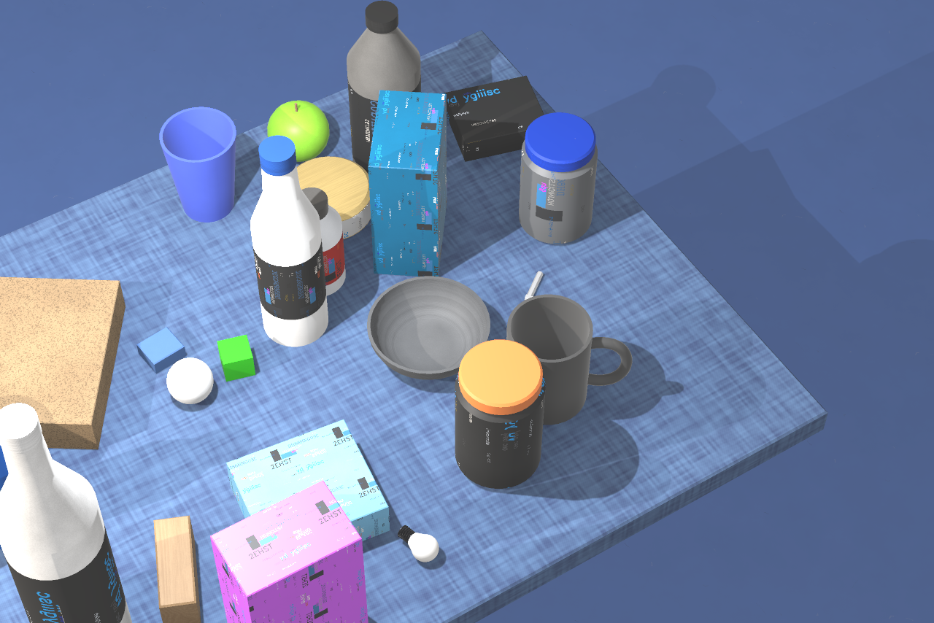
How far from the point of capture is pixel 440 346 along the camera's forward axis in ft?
5.45

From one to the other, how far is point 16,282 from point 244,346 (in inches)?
8.64

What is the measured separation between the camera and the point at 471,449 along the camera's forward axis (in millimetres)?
1531

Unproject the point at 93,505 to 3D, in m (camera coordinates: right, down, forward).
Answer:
(-0.273, 0.142, 1.335)

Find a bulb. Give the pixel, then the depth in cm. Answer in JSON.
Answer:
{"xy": [419, 544], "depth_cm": 151.2}

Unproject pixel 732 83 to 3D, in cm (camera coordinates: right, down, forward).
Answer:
(39.8, -34.2, 274.4)

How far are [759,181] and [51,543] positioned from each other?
1536mm

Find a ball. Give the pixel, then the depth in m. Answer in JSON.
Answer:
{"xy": [190, 381], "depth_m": 1.594}

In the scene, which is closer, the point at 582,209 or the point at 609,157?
the point at 582,209

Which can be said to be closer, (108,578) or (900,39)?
(108,578)

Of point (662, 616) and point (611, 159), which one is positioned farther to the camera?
point (611, 159)

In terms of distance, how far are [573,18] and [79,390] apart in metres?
1.44

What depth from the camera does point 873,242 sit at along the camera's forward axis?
2.55m

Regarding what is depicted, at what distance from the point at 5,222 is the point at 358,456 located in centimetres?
118.8

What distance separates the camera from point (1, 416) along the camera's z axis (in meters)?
1.25

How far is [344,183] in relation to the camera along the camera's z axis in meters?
1.74

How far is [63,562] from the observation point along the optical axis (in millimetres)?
1328

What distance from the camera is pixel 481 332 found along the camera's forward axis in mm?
1651

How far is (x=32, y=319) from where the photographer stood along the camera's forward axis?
1.63 m
